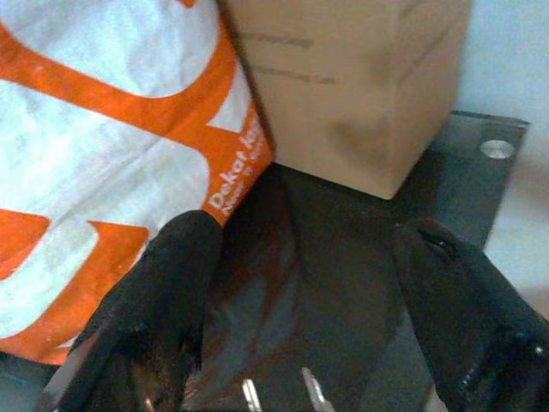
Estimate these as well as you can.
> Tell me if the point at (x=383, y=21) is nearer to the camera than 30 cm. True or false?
true
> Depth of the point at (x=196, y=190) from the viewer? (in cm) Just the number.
29.2
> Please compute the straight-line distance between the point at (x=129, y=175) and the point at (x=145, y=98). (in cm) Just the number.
5.3
